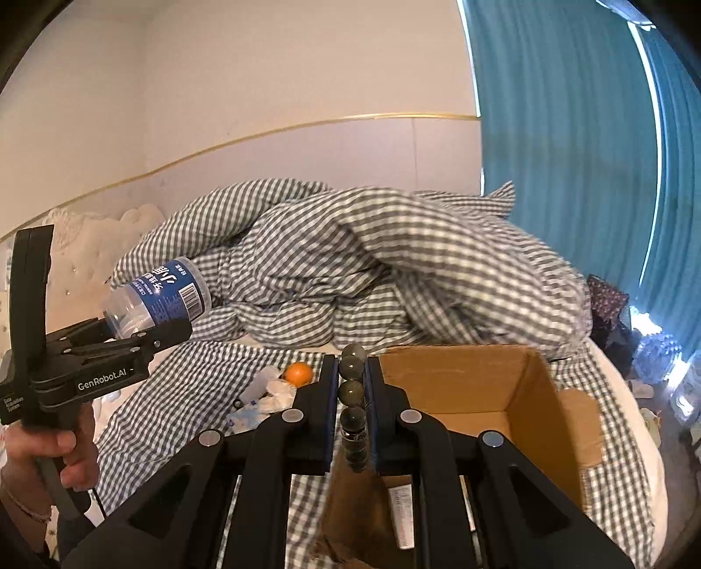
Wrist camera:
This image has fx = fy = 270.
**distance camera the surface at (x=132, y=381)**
Roughly 0.113 m.

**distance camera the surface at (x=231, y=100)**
Roughly 1.101 m.

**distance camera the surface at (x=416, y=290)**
Roughly 0.458 m.

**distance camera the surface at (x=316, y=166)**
Roughly 1.252 m.

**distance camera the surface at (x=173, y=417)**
Roughly 0.435 m.

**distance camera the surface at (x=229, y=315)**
Roughly 0.635 m.

